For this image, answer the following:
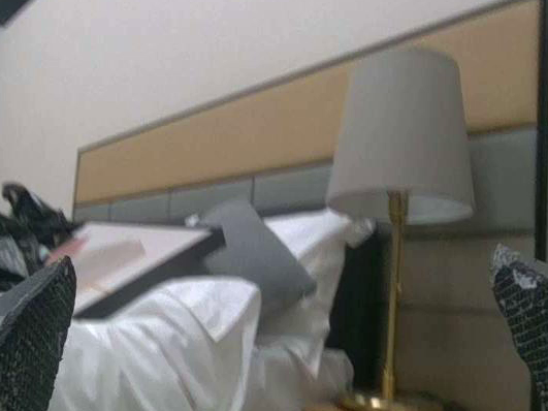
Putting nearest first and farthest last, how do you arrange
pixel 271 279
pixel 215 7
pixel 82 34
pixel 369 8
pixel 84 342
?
pixel 84 342, pixel 271 279, pixel 369 8, pixel 215 7, pixel 82 34

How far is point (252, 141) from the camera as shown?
1.67 metres

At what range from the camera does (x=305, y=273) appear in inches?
42.65

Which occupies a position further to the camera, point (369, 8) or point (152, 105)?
point (152, 105)

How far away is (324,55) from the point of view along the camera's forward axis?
152.7 cm

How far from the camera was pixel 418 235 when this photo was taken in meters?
1.20

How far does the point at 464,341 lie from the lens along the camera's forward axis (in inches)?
42.83

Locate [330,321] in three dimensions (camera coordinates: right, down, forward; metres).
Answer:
(0.136, 0.214, 1.223)

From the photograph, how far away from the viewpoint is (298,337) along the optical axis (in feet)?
3.46

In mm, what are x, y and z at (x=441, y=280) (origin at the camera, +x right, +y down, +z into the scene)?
(372, 128, 1147)

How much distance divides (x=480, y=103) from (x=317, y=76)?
1.681 ft

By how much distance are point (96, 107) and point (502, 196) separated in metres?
1.98

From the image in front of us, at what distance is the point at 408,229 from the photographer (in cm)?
122.0

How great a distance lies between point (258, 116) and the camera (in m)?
1.67

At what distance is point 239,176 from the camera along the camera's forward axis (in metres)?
1.69

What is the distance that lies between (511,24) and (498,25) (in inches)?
1.02

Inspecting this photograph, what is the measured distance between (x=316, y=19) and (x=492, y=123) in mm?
631

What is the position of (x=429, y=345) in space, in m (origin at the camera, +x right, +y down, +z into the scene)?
(0.348, 0.238, 1.139)

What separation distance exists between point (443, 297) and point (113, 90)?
1.79 metres

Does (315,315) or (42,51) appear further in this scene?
(42,51)

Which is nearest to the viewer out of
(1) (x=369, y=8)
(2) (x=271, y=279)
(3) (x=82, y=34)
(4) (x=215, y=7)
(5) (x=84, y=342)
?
(5) (x=84, y=342)

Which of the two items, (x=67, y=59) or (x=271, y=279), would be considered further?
(x=67, y=59)

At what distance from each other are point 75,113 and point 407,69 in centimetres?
204.1
